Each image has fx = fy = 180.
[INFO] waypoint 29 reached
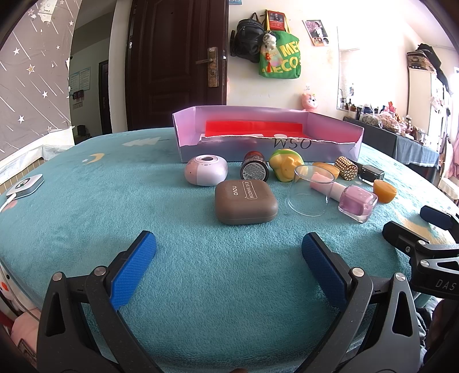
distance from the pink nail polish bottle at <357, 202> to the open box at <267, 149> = 13.6 cm
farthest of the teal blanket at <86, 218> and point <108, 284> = The teal blanket at <86, 218>
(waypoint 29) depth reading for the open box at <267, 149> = 22.8 cm
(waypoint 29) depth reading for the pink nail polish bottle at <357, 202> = 12.4 cm
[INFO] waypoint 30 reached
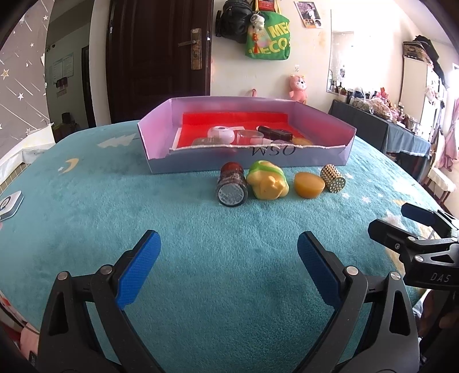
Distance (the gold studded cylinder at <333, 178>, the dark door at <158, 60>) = 109.6 cm
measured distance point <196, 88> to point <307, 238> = 100.1 cm
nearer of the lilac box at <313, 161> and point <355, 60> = The lilac box at <313, 161>
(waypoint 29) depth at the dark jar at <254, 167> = 17.7 cm
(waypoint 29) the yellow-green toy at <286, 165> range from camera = 17.6 cm
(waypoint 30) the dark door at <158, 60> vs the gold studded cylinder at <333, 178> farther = The dark door
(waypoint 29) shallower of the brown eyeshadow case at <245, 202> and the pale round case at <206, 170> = The brown eyeshadow case
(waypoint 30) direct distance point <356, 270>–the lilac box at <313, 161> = 19.6 cm
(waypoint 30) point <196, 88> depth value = 88.9 cm
